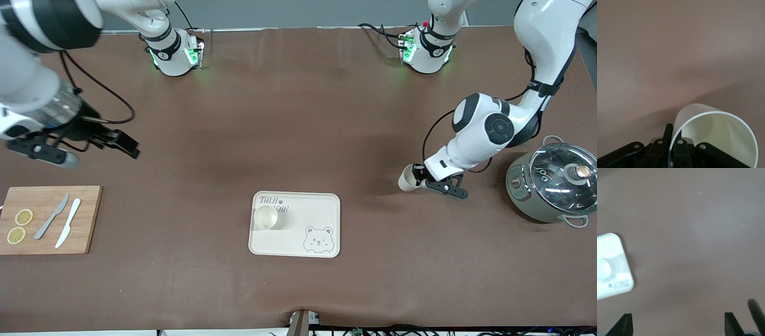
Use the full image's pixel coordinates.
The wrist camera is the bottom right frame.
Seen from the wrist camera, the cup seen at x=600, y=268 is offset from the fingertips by 27.3 cm left.
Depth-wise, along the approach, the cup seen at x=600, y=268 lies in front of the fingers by 34.9 cm.
